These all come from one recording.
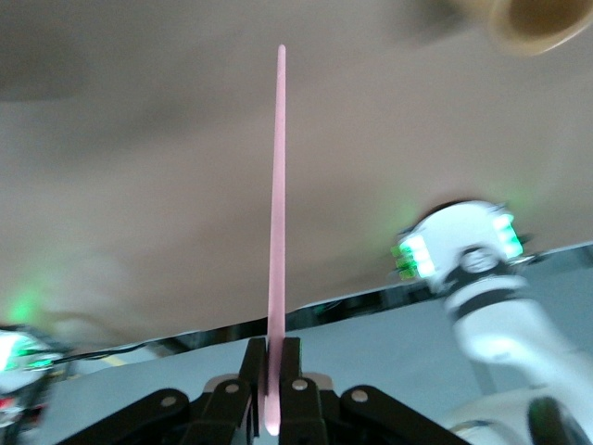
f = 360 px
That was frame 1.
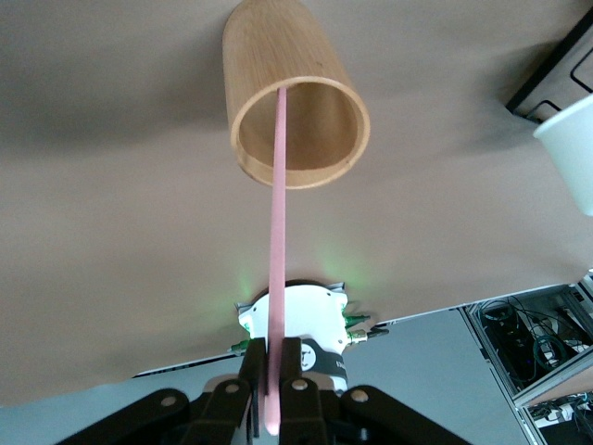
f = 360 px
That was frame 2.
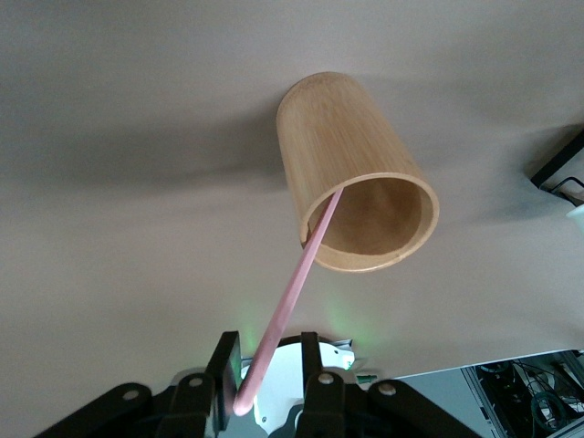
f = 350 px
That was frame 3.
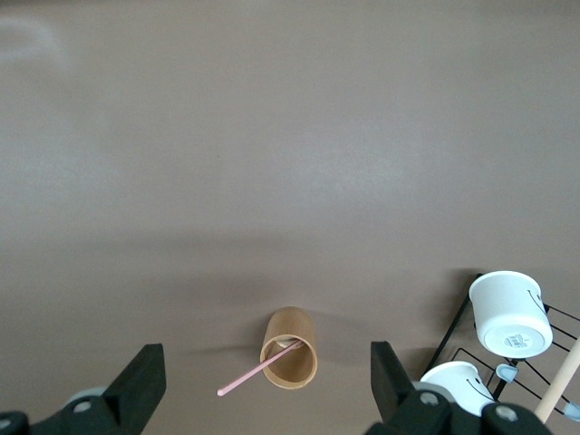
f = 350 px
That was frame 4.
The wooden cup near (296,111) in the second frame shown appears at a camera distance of 271 mm.
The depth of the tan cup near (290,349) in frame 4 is 529 mm.
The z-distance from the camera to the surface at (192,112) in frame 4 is 585 mm.
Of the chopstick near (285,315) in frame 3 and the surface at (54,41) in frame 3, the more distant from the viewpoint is the surface at (54,41) in frame 3.
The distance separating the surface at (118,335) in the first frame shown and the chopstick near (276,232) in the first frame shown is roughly 883 mm.
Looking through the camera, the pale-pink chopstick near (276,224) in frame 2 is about 184 mm away.
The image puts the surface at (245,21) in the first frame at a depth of 371 mm.
